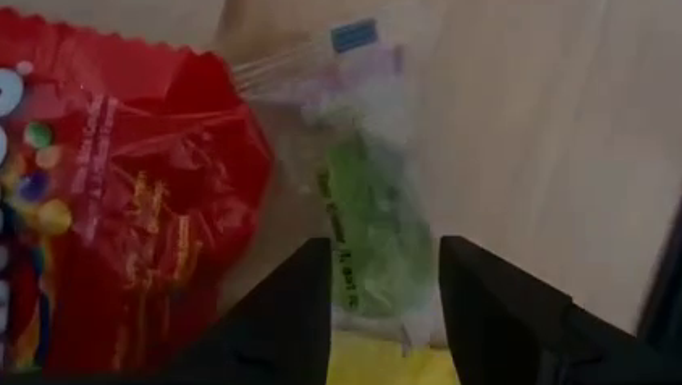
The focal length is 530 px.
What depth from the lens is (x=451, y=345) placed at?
0.325 feet

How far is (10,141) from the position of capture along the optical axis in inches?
3.09

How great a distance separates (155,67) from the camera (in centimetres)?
8.8

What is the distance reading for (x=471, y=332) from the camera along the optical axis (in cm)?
8.7

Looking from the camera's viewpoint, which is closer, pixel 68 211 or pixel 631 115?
pixel 68 211

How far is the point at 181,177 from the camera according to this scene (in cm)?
9.0

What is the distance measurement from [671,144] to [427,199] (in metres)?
0.09

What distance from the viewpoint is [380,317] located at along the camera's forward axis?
11.9 cm

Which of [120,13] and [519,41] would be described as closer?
[120,13]

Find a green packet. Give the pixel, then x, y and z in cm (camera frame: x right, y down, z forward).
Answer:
[366, 206], at (0.5, 0.3, 11.4)

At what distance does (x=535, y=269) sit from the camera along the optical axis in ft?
0.48

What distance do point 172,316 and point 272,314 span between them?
0.03 meters

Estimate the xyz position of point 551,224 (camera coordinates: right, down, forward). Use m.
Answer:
(0.058, 0.008, 0.144)

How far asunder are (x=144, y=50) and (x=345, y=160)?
4.5cm

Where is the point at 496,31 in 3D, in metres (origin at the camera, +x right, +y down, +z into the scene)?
(0.037, -0.038, 0.123)

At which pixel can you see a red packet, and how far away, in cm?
[2,199], 7.7 cm

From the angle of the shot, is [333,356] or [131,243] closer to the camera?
[131,243]

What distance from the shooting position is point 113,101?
0.09 metres

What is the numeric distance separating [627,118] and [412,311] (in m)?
0.08
